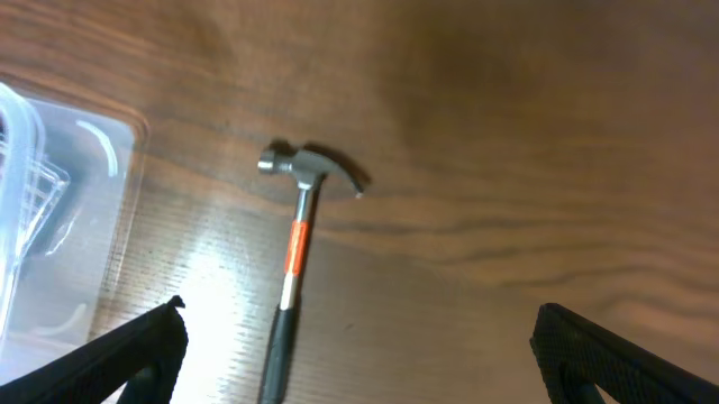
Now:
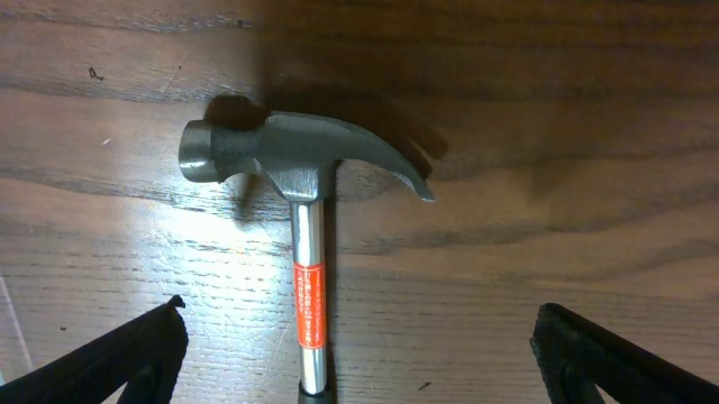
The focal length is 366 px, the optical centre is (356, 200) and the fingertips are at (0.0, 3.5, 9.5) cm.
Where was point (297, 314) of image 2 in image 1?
[287, 253]
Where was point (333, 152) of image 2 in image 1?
[323, 169]
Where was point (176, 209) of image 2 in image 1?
[242, 190]
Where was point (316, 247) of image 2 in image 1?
[305, 214]
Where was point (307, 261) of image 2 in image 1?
[300, 220]
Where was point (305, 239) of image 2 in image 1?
[301, 208]
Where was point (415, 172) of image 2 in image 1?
[356, 187]
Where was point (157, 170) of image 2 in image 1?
[241, 169]
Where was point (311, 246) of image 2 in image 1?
[304, 212]
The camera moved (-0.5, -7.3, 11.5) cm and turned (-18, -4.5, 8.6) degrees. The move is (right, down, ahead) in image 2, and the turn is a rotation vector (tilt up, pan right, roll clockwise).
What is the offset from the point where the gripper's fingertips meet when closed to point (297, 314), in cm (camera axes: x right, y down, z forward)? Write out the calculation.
Match in image 1: (287, 253)
Lens distortion: small
Corrected for the turn = (287, 253) rotated by (18, 4.5, -8.6) degrees = (316, 145)
Shift in y = 145 - 314 = -169 px
Pixels from centre = 145 - 200 = -55 px
Depth = (focal length * move down - pixels from centre * move ahead) / shift = (366 * (-7.3) - (-55) * 11.5) / (-169) = (-2671.8 - (-632.5)) / (-169) = -2039.3 / (-169) = 12.1 cm
Right of the camera = (x - centre x) * depth / focal length = (297 - 356) * 12.1 / 366 = -2.0 cm
Down from the camera = (y - centre y) * depth / focal length = (314 - 200) * 12.1 / 366 = 3.8 cm
Offset = (right, down, depth) - fingertips = (-2.0, 3.8, 12.1) - (0.0, 3.5, 9.5) = (-2.0, 0.3, 2.6) cm
Would closing now pinch that exact spot? no
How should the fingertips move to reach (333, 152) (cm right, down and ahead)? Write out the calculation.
Match in image 1: (323, 169)
Lens distortion: small
Corrected for the turn = (323, 169) rotated by (18, 4.5, -8.6) degrees = (337, 50)
Shift in y = 50 - 152 = -102 px
Pixels from centre = 50 - 200 = -150 px
Depth = (focal length * move down - pixels from centre * move ahead) / shift = (366 * (-7.3) - (-150) * 11.5) / (-102) = (-2671.8 - (-1725)) / (-102) = -946.8 / (-102) = 9.3 cm
Right of the camera = (x - centre x) * depth / focal length = (333 - 356) * 9.3 / 366 = -0.6 cm
Down from the camera = (y - centre y) * depth / focal length = (152 - 200) * 9.3 / 366 = -1.2 cm
Offset = (right, down, depth) - fingertips = (-0.6, -1.2, 9.3) - (0.0, 3.5, 9.5) = (-0.6, -4.7, -0.2) cm
Would closing now pinch that exact spot? no
